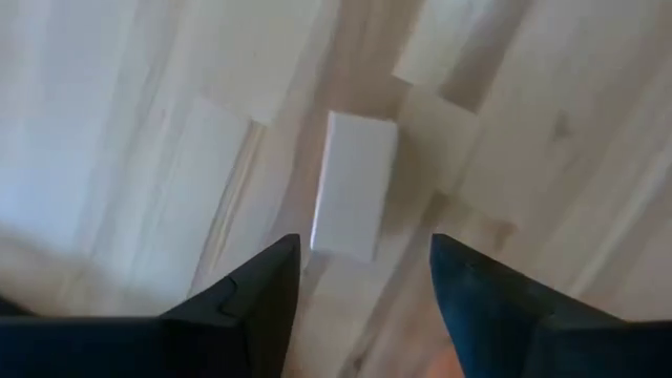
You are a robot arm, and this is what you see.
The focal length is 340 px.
Operator question: how far should I jog the arm left/right and up/down to center on the pale block seen at column 355, row 200?

0.1 in to the left, 0.0 in up

